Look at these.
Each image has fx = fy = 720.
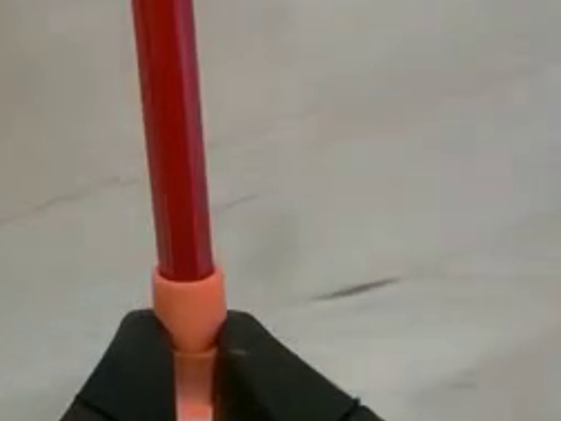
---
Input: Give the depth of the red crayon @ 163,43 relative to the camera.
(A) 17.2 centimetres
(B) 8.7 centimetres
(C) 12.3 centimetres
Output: (B)
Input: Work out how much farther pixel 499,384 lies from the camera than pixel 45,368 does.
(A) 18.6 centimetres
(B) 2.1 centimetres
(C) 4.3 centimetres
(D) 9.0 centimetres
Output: (D)
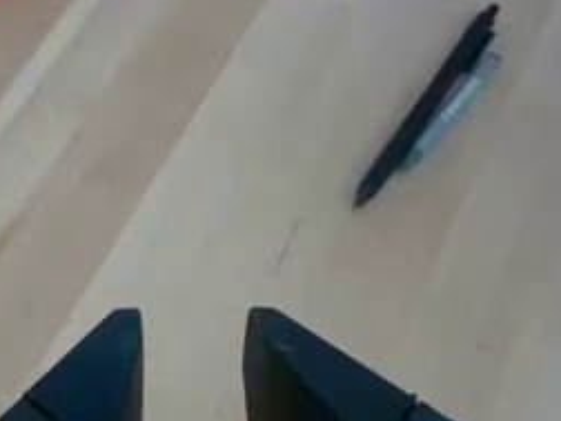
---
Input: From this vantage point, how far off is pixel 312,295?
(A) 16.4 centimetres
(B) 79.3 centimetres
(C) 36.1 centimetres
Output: (C)
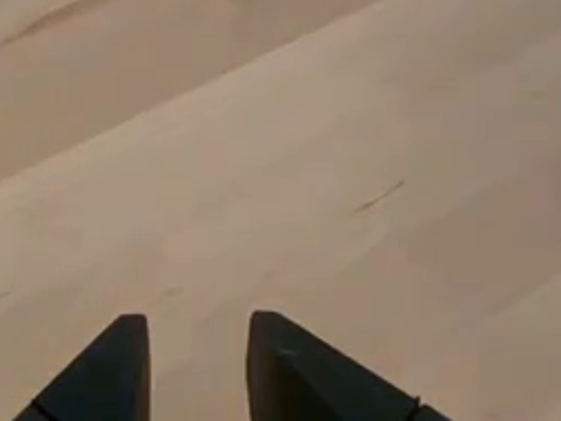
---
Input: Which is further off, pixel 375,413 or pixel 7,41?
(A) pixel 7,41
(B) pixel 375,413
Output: (A)
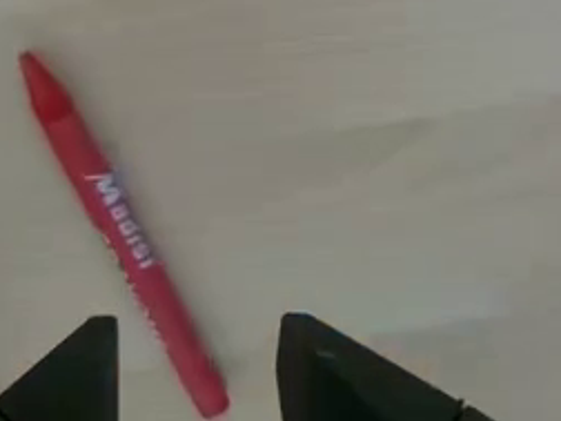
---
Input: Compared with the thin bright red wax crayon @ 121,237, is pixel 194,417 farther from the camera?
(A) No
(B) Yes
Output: (B)
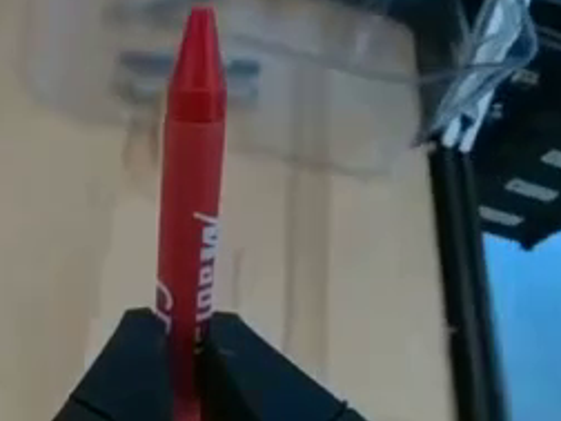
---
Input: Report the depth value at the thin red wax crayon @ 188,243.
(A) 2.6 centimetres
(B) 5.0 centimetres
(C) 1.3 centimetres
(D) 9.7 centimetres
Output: (D)
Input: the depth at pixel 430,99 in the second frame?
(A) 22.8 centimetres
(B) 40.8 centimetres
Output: (B)
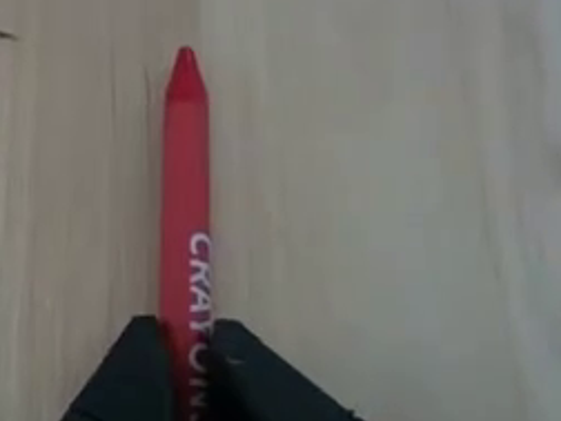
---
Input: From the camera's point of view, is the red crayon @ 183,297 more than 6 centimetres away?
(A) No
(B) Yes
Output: (B)
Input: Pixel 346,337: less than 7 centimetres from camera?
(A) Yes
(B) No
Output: (B)
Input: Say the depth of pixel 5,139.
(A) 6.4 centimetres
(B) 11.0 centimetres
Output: (B)
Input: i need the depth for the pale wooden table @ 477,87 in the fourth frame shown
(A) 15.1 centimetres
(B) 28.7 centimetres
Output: (A)
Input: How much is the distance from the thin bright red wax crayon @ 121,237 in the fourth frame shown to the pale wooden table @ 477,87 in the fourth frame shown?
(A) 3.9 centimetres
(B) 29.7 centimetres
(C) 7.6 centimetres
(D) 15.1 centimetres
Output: (C)
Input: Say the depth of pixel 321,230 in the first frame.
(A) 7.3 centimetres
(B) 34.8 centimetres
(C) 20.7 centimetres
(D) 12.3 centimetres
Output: (C)
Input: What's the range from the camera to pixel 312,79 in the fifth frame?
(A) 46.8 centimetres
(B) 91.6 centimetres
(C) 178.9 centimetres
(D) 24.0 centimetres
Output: (A)
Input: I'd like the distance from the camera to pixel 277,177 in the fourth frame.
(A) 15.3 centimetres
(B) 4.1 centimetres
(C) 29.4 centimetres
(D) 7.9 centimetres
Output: (A)
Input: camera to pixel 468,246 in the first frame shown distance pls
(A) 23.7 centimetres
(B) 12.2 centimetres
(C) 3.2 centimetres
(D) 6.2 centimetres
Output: (A)
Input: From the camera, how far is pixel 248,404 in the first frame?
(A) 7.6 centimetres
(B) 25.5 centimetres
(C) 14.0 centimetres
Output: (A)
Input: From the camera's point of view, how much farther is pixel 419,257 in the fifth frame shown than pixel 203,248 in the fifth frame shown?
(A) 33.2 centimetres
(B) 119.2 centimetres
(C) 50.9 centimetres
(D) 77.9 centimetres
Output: (A)
